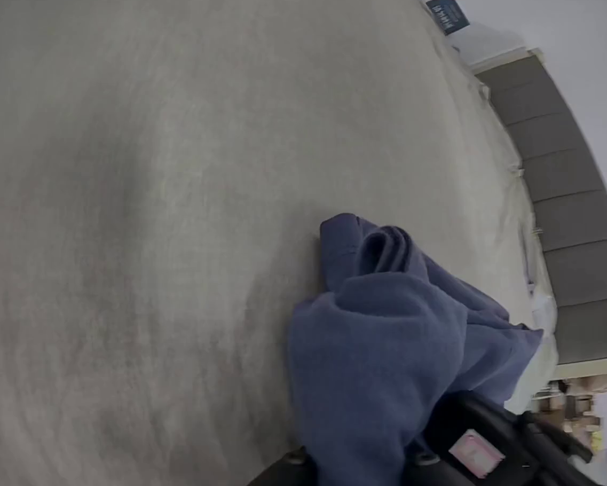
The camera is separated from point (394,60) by 10.2in.
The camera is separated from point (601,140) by 47.5in.
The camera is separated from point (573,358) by 21.2in.
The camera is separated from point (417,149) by 9.3in.
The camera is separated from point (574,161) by 25.5in.
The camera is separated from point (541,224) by 27.1in.
